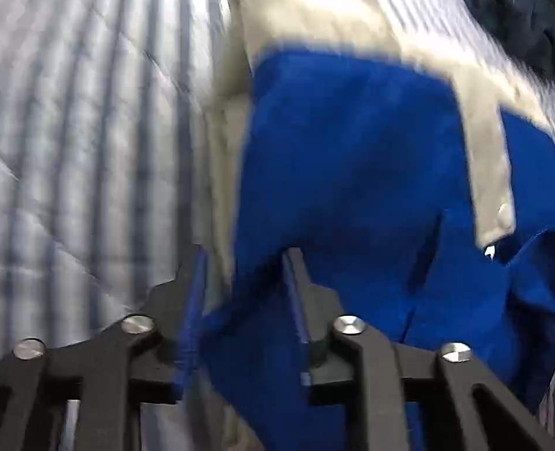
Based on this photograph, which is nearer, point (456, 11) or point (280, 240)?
point (280, 240)

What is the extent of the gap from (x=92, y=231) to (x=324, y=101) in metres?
0.116

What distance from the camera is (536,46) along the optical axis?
1.280ft

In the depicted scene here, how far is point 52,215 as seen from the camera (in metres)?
0.143

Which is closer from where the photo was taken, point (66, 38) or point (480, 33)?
point (66, 38)

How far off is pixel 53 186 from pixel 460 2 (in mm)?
545

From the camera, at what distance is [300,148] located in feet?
0.438

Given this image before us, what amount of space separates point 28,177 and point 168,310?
115 mm

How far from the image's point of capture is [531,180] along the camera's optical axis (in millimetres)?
213

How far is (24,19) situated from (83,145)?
10.3 cm

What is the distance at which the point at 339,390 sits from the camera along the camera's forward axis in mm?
75

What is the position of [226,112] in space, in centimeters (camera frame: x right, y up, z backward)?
(-2.5, 5.7, -17.5)

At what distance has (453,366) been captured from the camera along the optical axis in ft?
0.232

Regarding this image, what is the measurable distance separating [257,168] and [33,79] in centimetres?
13.7

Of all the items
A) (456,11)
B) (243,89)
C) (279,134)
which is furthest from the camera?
(456,11)

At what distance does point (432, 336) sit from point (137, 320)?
0.135 meters

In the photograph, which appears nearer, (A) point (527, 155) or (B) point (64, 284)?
(B) point (64, 284)

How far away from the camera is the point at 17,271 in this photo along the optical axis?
5.12 inches

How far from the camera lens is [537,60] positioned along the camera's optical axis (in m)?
0.407

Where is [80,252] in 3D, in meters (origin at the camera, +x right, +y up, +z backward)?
(-0.087, -0.015, -0.145)

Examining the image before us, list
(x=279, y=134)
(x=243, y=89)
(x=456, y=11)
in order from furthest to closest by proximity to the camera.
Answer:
(x=456, y=11) > (x=243, y=89) > (x=279, y=134)

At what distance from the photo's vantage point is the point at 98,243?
0.149m

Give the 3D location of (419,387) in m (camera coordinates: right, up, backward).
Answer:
(0.034, -0.039, -0.075)
